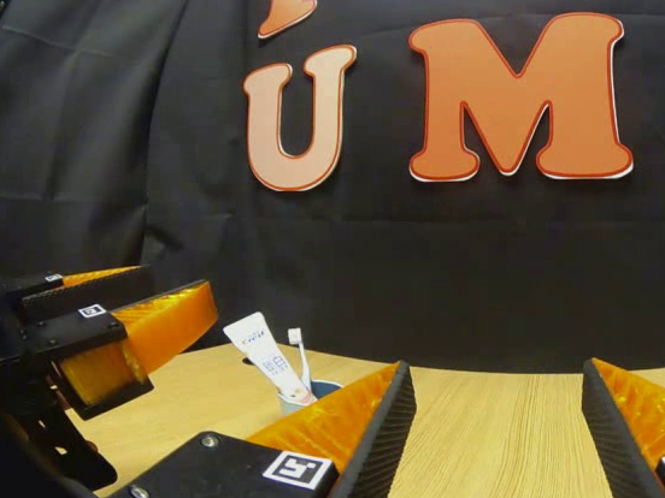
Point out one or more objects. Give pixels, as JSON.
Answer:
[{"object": "toothbrush", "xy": [298, 343]}]

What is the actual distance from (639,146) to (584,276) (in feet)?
0.75

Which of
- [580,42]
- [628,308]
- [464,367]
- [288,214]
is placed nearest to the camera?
[580,42]

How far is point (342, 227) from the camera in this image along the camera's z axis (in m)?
0.64

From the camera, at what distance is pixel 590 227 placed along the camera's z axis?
43.5 cm

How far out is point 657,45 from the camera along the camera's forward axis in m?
0.31

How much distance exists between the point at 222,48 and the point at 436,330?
2.565ft

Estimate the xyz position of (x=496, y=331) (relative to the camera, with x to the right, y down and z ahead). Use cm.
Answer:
(24.7, 15.3, 55.4)

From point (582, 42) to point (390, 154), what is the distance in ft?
1.12

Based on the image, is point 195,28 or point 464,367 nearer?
point 464,367

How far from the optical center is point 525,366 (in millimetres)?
547

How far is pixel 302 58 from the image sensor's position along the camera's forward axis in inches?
24.37

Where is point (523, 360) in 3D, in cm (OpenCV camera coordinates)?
(28.9, 21.5, 54.5)

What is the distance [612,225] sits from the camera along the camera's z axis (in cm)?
41.7

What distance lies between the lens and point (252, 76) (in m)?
0.69

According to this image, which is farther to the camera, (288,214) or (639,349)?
(288,214)

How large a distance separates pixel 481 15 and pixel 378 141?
272mm

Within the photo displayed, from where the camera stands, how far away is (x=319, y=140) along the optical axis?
0.62 metres
